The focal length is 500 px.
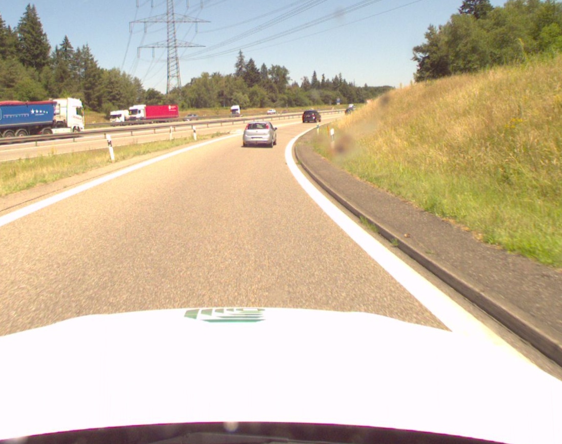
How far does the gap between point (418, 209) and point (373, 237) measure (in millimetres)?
1559

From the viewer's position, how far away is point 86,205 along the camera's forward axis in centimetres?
898

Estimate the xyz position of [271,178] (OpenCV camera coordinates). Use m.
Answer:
(-0.33, -1.24, 14.11)

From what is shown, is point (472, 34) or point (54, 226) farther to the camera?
point (472, 34)

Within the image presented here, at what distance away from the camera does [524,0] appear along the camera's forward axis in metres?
69.5

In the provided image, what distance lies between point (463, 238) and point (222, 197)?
530cm

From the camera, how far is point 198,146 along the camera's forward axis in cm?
2811

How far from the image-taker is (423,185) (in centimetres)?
991

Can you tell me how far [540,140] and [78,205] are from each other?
350 inches

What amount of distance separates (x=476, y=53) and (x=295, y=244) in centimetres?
7208

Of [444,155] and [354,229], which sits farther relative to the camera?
[444,155]

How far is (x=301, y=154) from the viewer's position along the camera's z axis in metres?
22.5

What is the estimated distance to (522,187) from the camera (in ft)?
28.6

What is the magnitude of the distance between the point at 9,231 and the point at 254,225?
352 centimetres

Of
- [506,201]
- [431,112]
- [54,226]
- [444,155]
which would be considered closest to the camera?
[54,226]

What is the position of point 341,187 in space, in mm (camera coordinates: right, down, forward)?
(1288, -808, 11512)

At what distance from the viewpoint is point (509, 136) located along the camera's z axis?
12337mm

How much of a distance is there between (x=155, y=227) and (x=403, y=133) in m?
14.7

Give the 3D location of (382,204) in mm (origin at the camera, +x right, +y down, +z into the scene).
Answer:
(1719, -353, 9126)

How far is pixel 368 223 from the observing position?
7.89 meters

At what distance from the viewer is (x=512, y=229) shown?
661cm

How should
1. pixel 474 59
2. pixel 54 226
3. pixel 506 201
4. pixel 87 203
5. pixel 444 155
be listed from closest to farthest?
1. pixel 54 226
2. pixel 506 201
3. pixel 87 203
4. pixel 444 155
5. pixel 474 59
